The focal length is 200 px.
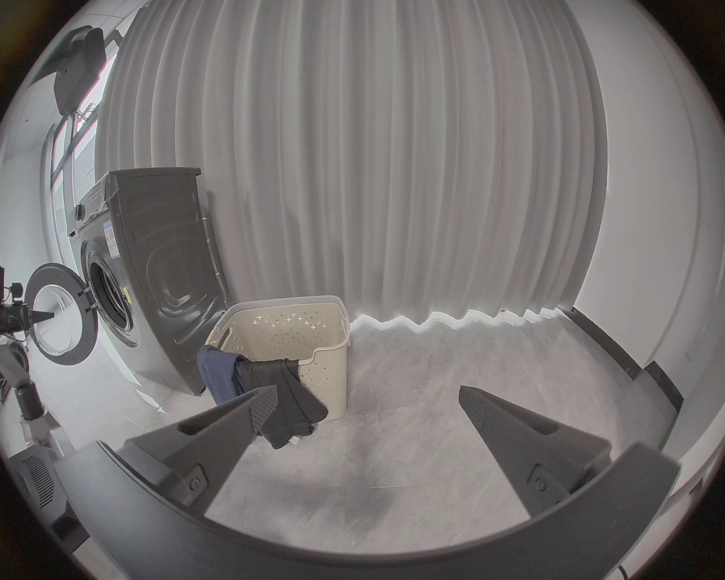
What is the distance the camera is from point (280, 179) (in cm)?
79.1

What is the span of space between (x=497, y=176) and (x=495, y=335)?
82.2cm

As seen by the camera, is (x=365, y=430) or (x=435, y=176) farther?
(x=435, y=176)

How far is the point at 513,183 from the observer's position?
0.715 meters

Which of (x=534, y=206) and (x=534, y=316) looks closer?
(x=534, y=206)

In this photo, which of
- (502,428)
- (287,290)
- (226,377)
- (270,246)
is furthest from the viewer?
(287,290)

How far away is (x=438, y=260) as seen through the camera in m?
0.890

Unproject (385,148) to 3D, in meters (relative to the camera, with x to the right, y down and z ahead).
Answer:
(0.090, -0.572, 0.690)

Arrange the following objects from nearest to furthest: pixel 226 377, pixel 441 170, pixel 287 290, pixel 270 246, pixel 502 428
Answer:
1. pixel 502 428
2. pixel 226 377
3. pixel 441 170
4. pixel 270 246
5. pixel 287 290

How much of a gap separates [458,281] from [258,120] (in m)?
1.233

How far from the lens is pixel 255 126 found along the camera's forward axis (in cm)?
61.4

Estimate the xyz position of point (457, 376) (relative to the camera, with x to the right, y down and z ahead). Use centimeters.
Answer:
(40.1, 37.1, 74.6)

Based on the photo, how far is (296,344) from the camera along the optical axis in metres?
0.701

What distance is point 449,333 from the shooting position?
3.283ft

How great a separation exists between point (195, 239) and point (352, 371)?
0.841m

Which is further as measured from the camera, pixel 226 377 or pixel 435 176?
pixel 435 176

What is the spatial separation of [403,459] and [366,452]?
0.114m

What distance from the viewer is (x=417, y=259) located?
92.0cm

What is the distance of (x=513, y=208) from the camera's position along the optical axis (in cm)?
77.6

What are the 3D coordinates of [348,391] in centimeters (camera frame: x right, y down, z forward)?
(-5.7, 39.0, 70.0)

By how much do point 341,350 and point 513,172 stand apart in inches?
41.33

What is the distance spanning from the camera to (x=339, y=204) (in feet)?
2.577

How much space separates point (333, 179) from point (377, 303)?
63.3cm
